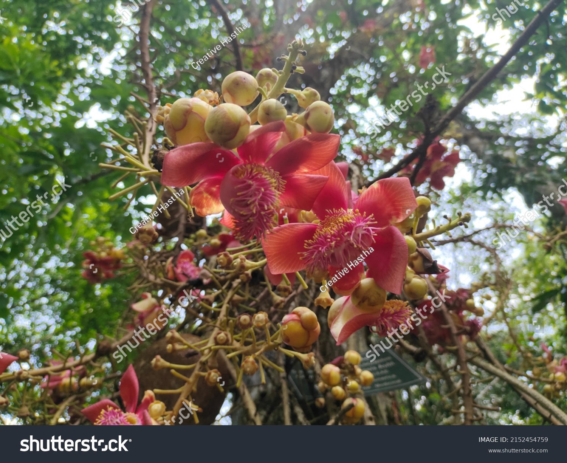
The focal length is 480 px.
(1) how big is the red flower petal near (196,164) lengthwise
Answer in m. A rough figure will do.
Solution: Best guess, 0.04 m.
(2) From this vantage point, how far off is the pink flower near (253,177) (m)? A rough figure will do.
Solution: Roughly 0.28 m from the viewpoint.
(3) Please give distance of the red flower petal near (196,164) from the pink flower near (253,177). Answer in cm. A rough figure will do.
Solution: About 3 cm.
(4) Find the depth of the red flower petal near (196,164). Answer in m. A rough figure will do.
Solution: Roughly 0.27 m.
